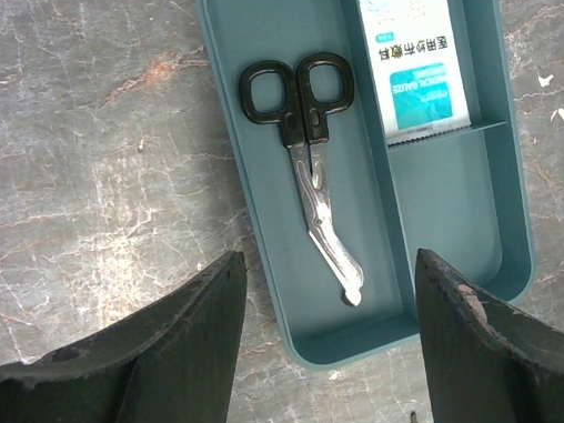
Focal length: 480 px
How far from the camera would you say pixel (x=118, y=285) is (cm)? 26 cm
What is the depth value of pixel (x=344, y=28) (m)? 0.26 m
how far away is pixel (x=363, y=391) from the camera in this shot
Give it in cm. 30 cm
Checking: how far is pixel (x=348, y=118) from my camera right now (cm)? 27 cm
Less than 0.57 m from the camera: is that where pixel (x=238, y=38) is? yes
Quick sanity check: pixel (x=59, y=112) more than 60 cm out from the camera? no
